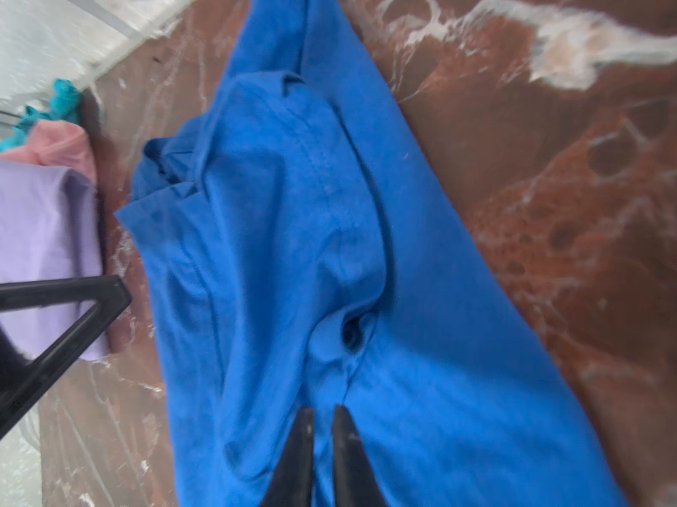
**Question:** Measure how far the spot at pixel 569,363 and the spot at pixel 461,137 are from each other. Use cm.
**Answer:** Around 8.4 cm, point to point.

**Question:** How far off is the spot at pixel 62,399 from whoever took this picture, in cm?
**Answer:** 37.9 cm.

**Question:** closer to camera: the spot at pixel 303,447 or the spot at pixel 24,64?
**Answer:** The spot at pixel 303,447.

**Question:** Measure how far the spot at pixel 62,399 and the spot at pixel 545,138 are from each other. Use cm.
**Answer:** About 58.6 cm apart.

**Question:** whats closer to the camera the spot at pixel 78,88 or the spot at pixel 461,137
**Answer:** That's the spot at pixel 461,137.

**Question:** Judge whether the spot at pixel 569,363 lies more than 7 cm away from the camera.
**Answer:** Yes

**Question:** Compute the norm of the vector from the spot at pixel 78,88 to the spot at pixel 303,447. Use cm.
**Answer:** 43.2 cm

